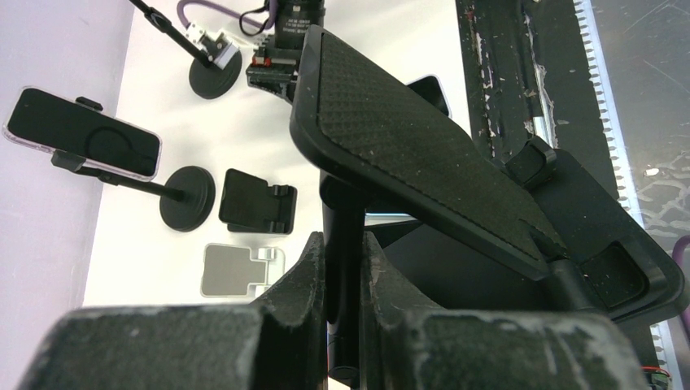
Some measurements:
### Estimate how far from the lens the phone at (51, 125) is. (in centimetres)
approximately 38.7 cm

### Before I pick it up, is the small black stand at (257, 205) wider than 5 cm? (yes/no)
yes

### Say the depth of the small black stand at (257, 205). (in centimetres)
approximately 46.9 cm

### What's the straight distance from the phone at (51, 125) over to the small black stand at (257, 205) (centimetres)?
approximately 24.1 cm

